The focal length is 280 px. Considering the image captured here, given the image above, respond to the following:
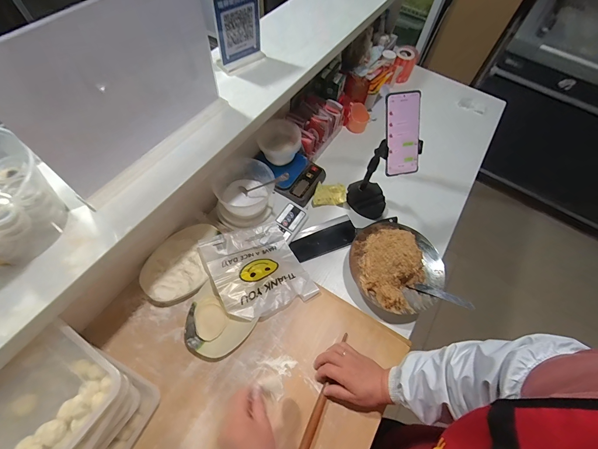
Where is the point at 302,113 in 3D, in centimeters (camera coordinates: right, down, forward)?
(1.0, -34.2, 87.6)

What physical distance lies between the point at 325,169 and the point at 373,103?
0.930 ft

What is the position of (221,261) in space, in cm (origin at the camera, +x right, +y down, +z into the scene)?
(-17.4, 8.4, 63.8)

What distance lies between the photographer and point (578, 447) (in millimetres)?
189

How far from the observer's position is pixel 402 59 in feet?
3.30

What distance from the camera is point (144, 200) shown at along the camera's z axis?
1.445 feet

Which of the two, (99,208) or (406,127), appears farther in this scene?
(406,127)

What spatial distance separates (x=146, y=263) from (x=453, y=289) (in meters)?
1.93

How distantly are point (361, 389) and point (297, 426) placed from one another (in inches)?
5.47

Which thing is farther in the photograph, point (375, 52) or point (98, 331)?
point (375, 52)

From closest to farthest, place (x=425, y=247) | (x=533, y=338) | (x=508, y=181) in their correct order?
(x=533, y=338), (x=425, y=247), (x=508, y=181)

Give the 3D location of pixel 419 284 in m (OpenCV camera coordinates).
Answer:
(0.283, 0.141, 0.668)

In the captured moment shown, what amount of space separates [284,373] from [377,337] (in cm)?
20.7

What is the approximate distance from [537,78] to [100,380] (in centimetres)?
203.0

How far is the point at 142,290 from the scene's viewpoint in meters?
0.61

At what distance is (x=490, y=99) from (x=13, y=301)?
1.44m

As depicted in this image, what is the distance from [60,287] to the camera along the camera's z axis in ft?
1.19

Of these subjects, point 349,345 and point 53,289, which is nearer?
point 53,289

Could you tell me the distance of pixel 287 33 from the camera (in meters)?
0.69

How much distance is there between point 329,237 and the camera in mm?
749

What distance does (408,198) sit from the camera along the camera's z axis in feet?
3.41

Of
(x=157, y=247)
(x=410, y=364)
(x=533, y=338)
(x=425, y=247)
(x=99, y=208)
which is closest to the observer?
(x=533, y=338)

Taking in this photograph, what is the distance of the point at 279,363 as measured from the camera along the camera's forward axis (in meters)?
0.57
